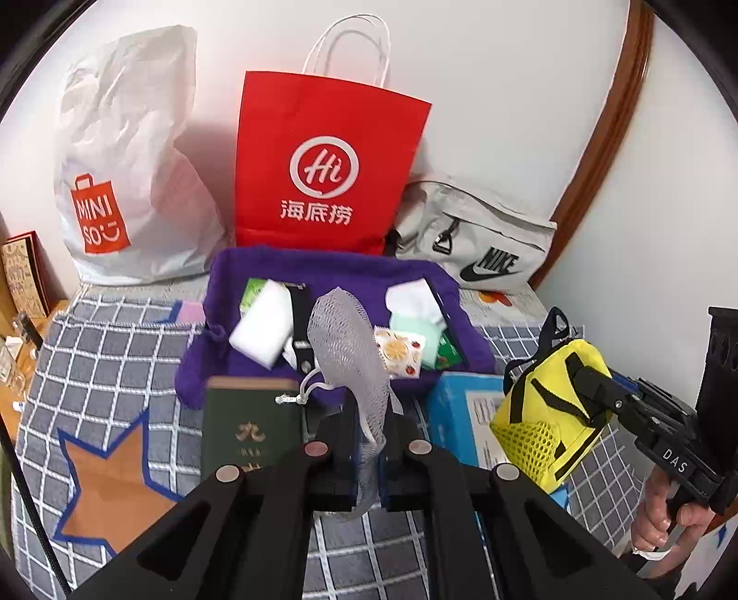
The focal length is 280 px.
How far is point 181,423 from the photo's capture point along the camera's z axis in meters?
0.213

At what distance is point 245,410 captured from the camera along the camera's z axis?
193 mm

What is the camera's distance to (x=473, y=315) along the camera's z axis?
0.452 meters

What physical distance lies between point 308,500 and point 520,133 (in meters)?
0.642

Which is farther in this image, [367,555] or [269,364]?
[269,364]

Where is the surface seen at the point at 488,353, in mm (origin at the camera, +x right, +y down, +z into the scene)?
(161, 42, 343)

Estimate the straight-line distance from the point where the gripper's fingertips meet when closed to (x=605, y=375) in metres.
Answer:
0.157

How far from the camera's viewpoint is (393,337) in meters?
0.337

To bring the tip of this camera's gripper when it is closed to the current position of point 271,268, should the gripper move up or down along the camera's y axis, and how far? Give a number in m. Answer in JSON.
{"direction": "up", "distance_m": 0.107}

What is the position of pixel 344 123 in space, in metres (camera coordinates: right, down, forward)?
(-0.024, -0.232, 0.273)

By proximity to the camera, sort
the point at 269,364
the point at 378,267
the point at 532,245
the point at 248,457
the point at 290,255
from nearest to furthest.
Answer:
1. the point at 248,457
2. the point at 269,364
3. the point at 290,255
4. the point at 378,267
5. the point at 532,245

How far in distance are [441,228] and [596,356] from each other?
0.332 metres

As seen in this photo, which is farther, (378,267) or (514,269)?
(514,269)

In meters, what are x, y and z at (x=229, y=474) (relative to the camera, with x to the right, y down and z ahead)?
(-0.038, 0.043, 0.065)

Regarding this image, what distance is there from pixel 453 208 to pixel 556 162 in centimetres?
37.1

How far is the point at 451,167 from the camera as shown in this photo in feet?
1.517

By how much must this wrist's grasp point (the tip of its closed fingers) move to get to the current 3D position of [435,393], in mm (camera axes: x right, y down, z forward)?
(75, 41, 156)

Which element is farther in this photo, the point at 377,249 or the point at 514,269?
the point at 514,269

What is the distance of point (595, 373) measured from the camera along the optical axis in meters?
0.138

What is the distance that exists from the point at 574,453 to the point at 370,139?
0.366 metres

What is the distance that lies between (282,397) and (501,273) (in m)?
0.436

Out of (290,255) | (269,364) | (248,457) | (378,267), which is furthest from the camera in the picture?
(378,267)

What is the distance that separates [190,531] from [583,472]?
0.470 meters

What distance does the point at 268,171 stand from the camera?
0.992ft

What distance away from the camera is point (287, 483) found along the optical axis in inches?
2.52

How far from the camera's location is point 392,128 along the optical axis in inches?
11.29

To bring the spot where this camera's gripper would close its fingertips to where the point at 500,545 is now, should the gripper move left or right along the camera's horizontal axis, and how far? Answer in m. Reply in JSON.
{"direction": "right", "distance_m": 0.033}
